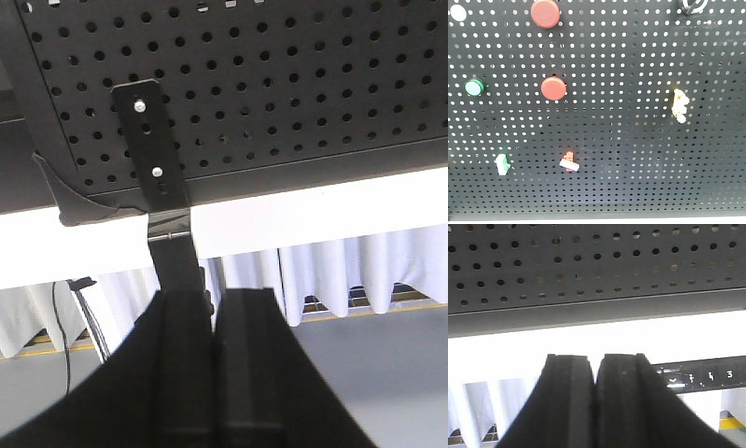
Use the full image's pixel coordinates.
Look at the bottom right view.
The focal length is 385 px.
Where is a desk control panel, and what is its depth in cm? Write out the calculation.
Position in the image: (714, 376)
Edge pixels: (706, 360), (709, 389)
Size in pixels = √((709 - 706)² + (389 - 360)²) = 29 px
Actual size ≈ 2.6 cm
Distance from the camera = focal length × actual size / size in pixels = 385 × 2.6 / 29 = 34.5 cm
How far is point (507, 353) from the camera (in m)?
0.33
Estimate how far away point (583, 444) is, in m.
0.07
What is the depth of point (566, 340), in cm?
33.5
